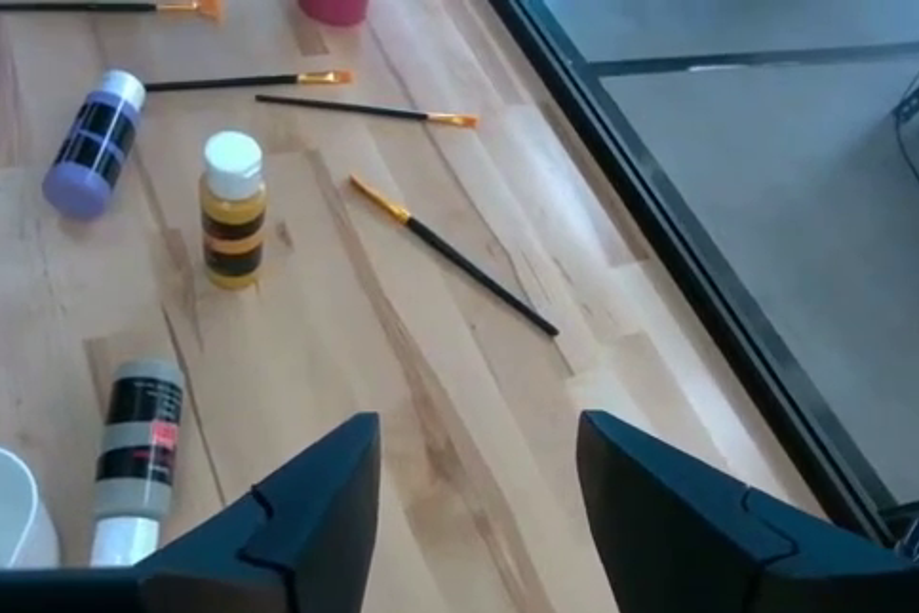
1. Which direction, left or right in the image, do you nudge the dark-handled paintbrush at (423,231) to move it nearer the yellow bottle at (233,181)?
Left.
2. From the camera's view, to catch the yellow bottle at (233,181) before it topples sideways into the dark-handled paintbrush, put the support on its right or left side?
Right.
